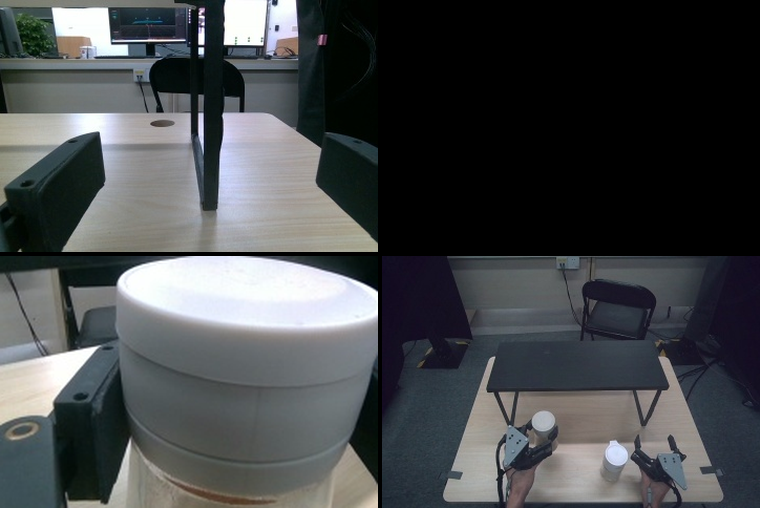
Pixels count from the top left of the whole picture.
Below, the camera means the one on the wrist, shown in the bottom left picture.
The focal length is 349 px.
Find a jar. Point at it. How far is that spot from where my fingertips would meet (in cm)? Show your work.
Where the fingertips would meet: at (230, 362), depth ≈ 11.4 cm
Jar: at (251, 379), depth ≈ 5.9 cm
Ahead = object depth - fingertip depth = 5.9 - 11.4 = -5.5 cm
Right of the fingertips ≈ -0.1 cm
Down from the fingertips ≈ -0.1 cm
Straight-line distance = √(ahead² + right² + down²) = √((-5.5)² + (-0.1)² + (-0.1)²) = 5.5 cm
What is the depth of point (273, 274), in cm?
8.6
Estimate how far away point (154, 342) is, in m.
0.063
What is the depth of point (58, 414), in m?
0.072
